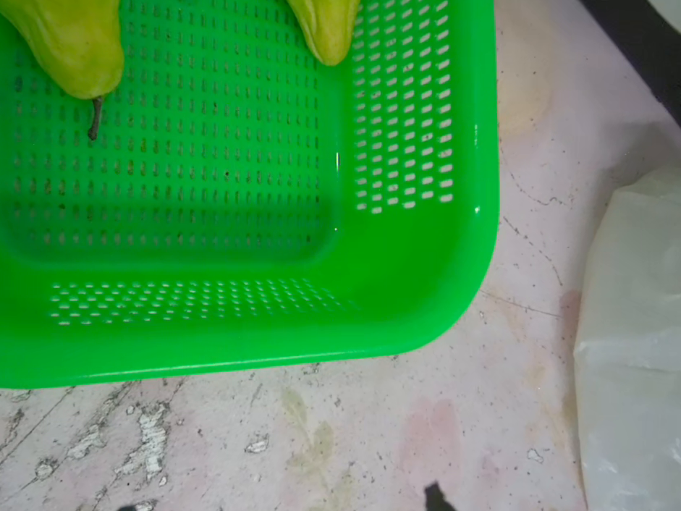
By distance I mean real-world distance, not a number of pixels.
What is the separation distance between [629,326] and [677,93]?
238 mm

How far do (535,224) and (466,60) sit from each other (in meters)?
0.198

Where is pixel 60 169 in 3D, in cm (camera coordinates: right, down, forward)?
(-14.2, -4.1, 23.1)

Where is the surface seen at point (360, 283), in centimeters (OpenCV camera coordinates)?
(0.9, 1.4, 26.5)

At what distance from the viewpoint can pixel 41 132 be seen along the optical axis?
0.743 ft

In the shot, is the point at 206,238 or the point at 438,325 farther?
the point at 206,238

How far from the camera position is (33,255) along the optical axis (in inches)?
8.77

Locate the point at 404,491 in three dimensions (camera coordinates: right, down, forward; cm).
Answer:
(4.0, 14.7, 33.2)

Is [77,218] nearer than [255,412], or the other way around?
[77,218]

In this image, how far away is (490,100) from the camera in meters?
0.251

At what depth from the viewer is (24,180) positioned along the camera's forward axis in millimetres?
222

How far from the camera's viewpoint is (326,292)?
0.256m

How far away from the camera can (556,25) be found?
432 mm

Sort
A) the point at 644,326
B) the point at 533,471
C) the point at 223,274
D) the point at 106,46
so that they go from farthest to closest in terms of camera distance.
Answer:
the point at 533,471, the point at 644,326, the point at 223,274, the point at 106,46

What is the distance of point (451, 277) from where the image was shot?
235 mm

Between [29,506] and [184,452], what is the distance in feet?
0.251

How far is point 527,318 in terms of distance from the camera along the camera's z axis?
0.401 metres

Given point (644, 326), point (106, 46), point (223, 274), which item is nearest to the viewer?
point (106, 46)

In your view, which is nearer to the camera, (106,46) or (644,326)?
(106,46)

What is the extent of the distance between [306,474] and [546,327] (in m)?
0.227

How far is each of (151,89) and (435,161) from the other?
156 mm

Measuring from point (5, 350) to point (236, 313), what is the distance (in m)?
0.086

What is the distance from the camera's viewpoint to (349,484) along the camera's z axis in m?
0.310
